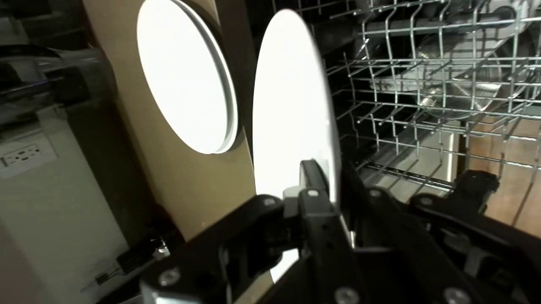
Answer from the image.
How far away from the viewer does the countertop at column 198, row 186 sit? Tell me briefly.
Estimated at 61.2 cm.
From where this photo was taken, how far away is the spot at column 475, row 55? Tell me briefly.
About 46.2 cm.
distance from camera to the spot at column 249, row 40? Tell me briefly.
About 35.9 cm from the camera.
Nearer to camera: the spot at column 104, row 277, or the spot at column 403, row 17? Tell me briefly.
The nearer one is the spot at column 403, row 17.
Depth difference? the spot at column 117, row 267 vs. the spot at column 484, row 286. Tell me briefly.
Roughly 84.5 cm.
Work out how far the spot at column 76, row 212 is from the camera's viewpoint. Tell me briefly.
About 82.7 cm.
